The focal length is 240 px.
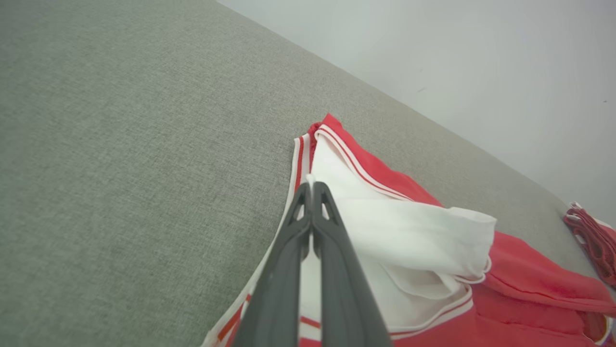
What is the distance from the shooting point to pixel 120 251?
0.115 m

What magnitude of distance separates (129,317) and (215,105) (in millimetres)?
155

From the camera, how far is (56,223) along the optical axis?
10.9cm

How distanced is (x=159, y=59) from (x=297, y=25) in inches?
14.85

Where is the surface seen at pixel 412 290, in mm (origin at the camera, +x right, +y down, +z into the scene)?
(71, 74, 156)

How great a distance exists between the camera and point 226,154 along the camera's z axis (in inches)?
6.61

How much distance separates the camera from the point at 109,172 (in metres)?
0.131

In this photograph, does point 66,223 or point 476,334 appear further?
point 476,334

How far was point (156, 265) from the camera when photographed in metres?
0.118

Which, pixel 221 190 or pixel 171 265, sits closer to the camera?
pixel 171 265

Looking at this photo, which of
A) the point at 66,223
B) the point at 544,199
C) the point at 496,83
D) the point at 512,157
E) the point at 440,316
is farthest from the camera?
the point at 512,157

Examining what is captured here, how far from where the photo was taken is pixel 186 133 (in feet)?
0.538

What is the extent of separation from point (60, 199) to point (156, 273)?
2.57 inches

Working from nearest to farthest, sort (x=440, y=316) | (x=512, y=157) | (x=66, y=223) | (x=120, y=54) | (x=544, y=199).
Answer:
(x=66, y=223), (x=440, y=316), (x=120, y=54), (x=544, y=199), (x=512, y=157)

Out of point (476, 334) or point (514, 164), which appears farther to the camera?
point (514, 164)

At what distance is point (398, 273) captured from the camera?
0.160 meters

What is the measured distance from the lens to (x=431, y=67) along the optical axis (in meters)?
0.504

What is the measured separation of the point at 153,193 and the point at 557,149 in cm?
89.5

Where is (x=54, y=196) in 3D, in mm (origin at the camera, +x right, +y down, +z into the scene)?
(-136, 7, 114)

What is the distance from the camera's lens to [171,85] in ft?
0.604

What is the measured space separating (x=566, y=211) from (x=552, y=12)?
0.393 metres

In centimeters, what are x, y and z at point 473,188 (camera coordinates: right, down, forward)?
(21.2, 0.6, 29.3)

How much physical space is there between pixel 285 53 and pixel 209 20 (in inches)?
3.97
